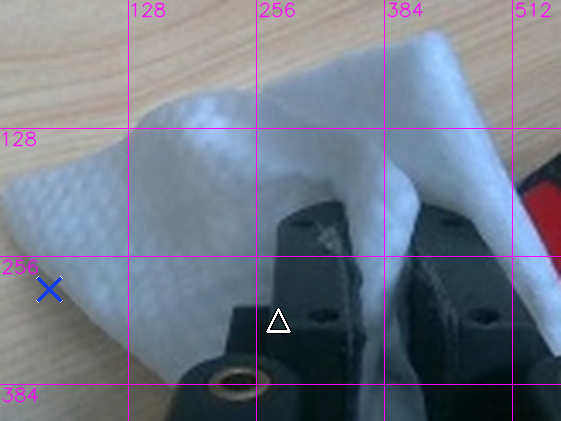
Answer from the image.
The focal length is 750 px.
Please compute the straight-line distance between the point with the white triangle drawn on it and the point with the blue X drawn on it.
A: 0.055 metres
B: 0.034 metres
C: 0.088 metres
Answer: C
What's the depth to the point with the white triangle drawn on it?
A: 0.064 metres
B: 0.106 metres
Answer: A
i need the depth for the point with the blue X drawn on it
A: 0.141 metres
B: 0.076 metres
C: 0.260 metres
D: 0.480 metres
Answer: A
